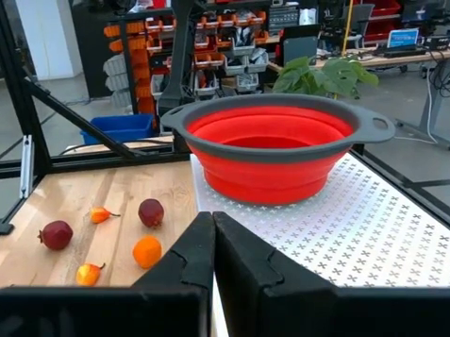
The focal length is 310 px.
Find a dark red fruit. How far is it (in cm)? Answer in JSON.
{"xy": [57, 232], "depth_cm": 49.5}
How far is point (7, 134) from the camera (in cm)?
374.0
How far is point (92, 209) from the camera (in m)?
0.610
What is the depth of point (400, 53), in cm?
229.3
